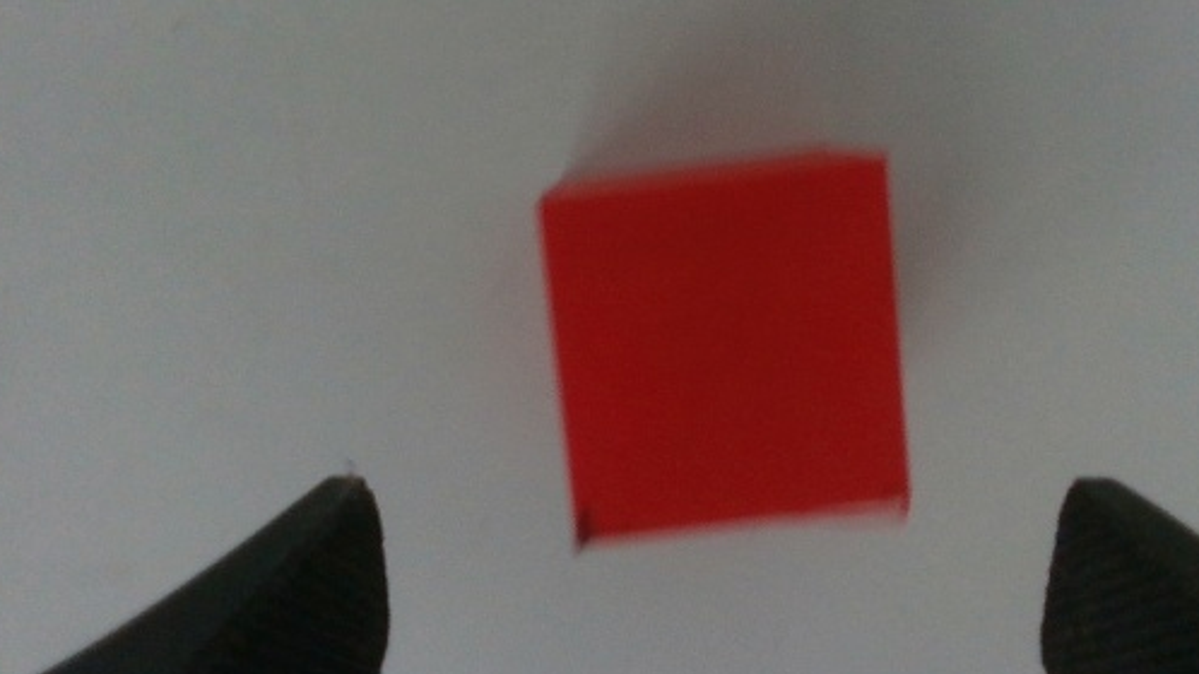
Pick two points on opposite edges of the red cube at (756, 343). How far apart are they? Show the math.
Physical span ≈ 5.0 cm
Edge pixels: (555, 364), (900, 328)
Apparent span = √((900 - 555)² + (364 - 328)²) = 347 px
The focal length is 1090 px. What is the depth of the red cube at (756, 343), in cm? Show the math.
Depth = focal length · physical span / apparent span = 1090 · 5.0 / 347 = 15.7 cm
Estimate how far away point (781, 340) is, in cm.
15.6
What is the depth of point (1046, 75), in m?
0.203
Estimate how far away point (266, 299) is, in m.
0.204
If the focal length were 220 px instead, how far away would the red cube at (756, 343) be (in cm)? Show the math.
Depth = focal length · physical span / apparent span = 220 · 5.0 / 347 = 3.2 cm
